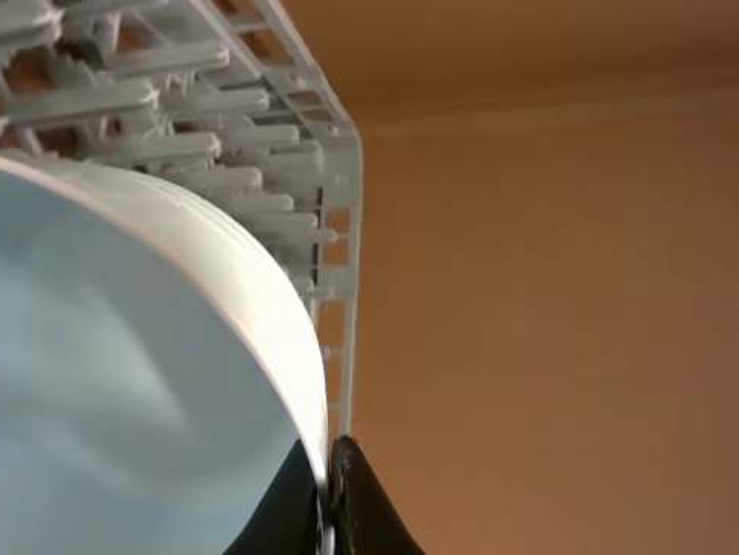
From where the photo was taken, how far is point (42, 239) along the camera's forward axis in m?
0.110

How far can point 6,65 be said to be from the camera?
21.5cm

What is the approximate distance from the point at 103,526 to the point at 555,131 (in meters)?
0.609

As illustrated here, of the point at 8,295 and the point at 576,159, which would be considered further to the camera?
the point at 576,159

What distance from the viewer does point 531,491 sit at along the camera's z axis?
54.7 centimetres

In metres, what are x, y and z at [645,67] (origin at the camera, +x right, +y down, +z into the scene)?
(0.292, -0.224, 0.555)

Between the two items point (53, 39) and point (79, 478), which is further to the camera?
point (53, 39)

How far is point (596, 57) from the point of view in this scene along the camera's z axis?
0.536 meters

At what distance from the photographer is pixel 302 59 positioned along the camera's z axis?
370 mm

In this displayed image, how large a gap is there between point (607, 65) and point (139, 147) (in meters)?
0.490

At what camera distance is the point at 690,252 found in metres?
0.563

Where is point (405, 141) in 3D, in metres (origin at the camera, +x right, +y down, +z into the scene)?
(0.044, -0.173, 0.640)

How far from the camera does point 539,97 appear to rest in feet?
1.964

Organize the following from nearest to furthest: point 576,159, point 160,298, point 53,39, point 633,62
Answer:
point 160,298
point 53,39
point 633,62
point 576,159

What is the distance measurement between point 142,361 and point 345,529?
9.0 cm

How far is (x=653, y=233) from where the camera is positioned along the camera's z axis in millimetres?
573

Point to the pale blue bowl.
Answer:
(36, 355)

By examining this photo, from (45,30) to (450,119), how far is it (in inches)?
20.74
